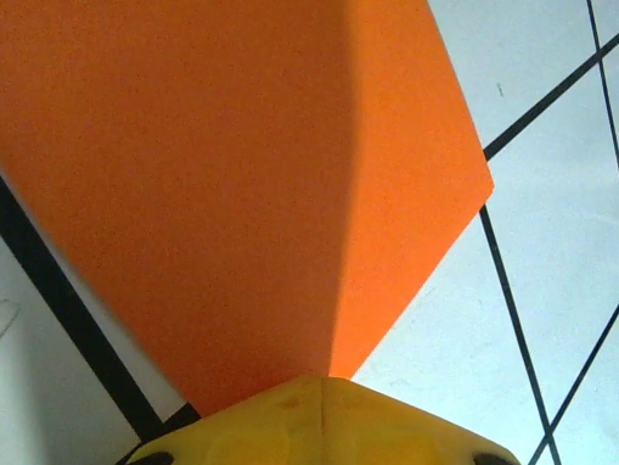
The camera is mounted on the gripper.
At what distance from the camera does the spot at (225, 276) appear? In inches, please.
3.3 in.
Say which is nearer to the lens: the spot at (282, 68) or the spot at (52, 104).
The spot at (52, 104).
Could you tell me how far apart the spot at (273, 205) and the spot at (366, 436) really are? In inches, please.
1.7 in.
